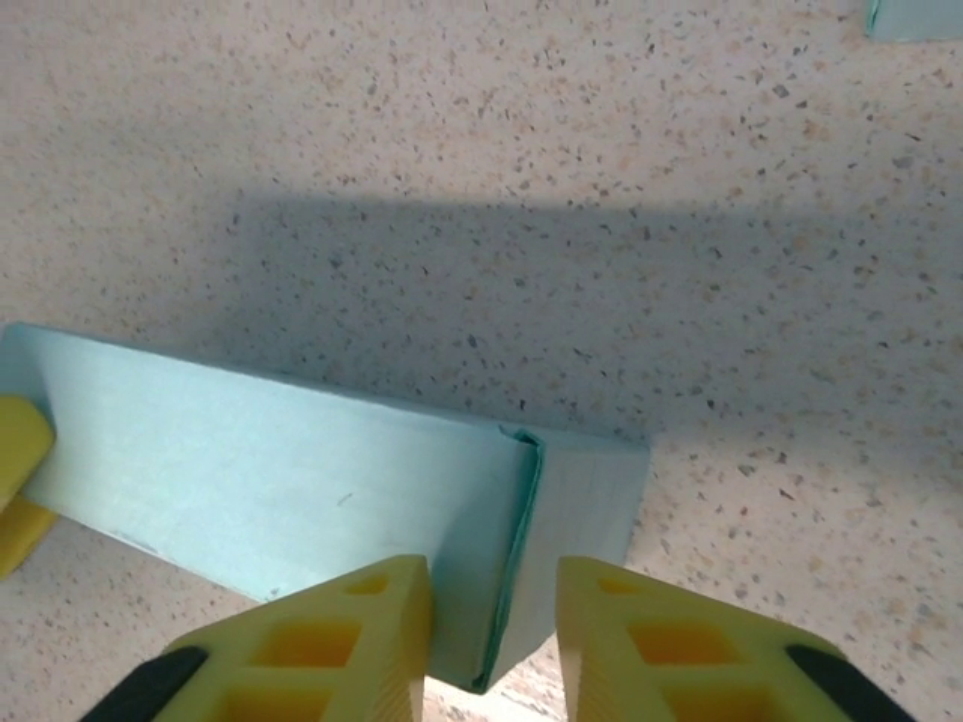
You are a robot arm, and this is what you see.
the light-blue paper box at (268,485) lateral displacement from the fingertips (mm; count right as positive): -42
gripper approach distance the light-blue paper box at (268,485) (mm): 20
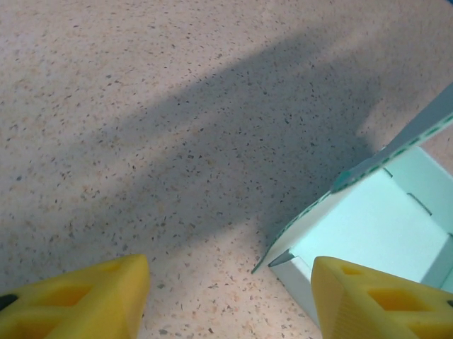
the paper box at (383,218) lateral displacement from the fingertips (mm; positive means right): +129
gripper approach distance the paper box (mm): 122
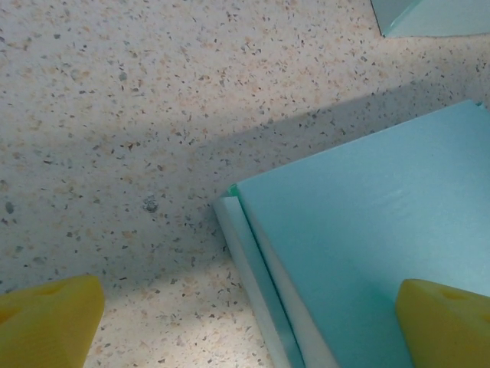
the narrow pale blue paper box at (388,207) lateral displacement from the fingertips (mm; count right as positive): +57
gripper approach distance the narrow pale blue paper box at (388,207) (mm): 38
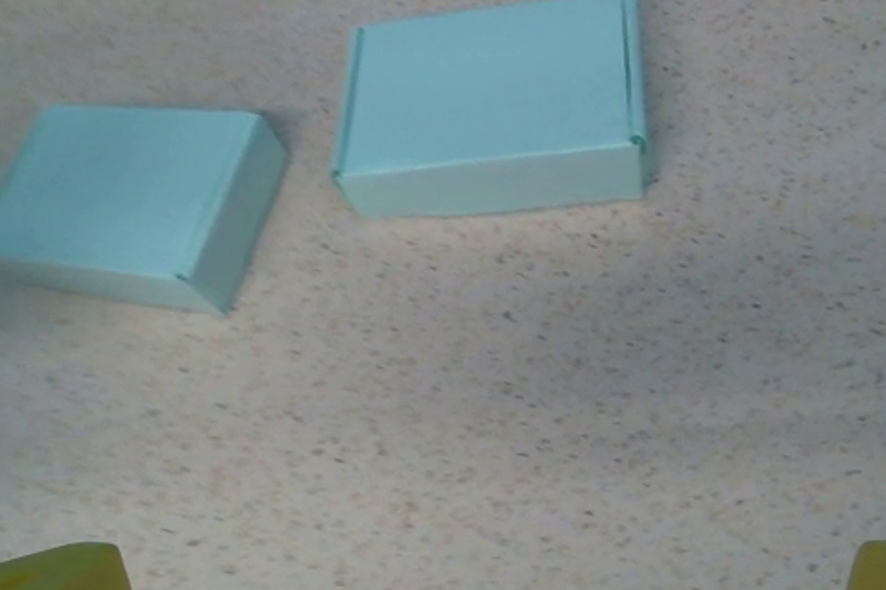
the box at (502,109) lateral displacement from the fingertips (mm; use signs: + is right): +11
gripper approach distance the box at (502,109) (mm): 289
